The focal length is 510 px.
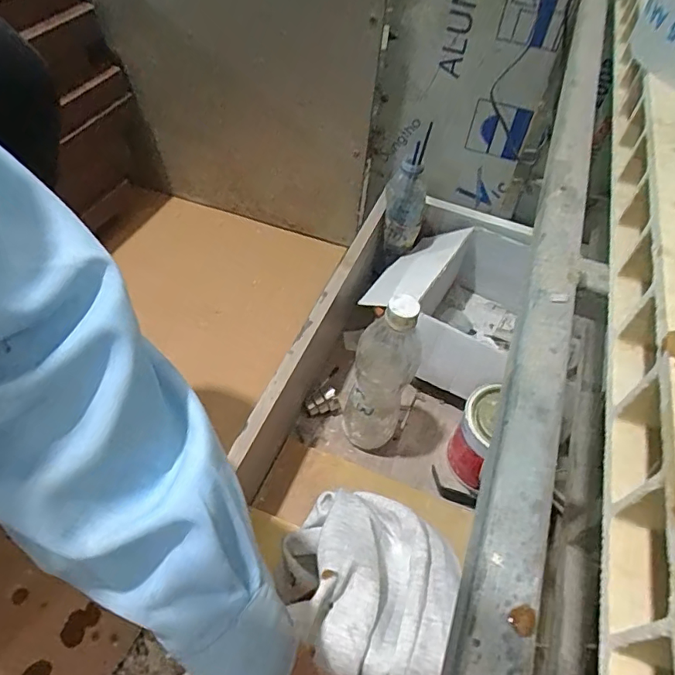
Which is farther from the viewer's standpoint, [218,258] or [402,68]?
[218,258]

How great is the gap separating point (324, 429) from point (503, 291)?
370mm

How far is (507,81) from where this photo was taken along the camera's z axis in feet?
2.029

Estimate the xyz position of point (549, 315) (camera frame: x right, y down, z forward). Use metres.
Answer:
(0.090, -0.009, 0.217)

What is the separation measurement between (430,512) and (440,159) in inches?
19.98

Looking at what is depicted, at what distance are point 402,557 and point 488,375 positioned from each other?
260mm

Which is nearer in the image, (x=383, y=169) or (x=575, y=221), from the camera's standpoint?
(x=575, y=221)

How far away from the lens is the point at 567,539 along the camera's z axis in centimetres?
41.1

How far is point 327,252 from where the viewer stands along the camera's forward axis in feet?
3.131

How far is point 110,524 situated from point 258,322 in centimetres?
87.4

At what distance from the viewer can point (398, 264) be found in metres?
0.784

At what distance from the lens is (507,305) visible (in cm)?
83.5

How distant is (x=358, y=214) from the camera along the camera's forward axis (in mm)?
882

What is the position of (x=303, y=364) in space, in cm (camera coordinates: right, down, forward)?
(-5.1, 4.0, 77.1)

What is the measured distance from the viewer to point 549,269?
0.234 meters

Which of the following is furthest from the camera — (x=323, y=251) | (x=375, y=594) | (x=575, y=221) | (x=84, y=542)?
(x=323, y=251)

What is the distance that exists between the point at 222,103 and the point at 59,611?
716 millimetres

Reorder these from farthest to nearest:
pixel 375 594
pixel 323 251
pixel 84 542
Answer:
pixel 323 251 > pixel 375 594 > pixel 84 542

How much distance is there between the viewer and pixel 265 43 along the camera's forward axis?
706 mm

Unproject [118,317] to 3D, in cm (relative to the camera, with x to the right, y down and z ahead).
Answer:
(-9.9, -0.9, 23.1)

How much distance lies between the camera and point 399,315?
0.492 meters

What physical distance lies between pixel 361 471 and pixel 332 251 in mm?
448

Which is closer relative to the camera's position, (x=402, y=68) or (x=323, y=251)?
(x=402, y=68)
